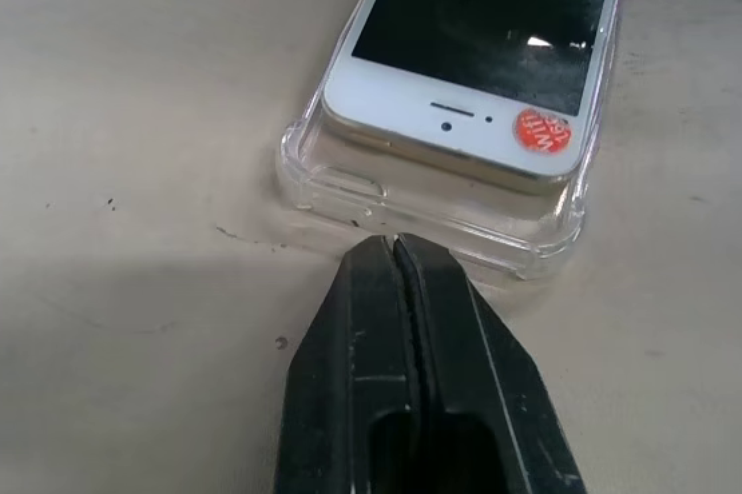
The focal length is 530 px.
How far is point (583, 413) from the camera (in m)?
0.092
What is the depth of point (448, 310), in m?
0.069
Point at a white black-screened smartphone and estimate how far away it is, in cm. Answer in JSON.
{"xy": [487, 24], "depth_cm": 11.6}
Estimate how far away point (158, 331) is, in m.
0.099
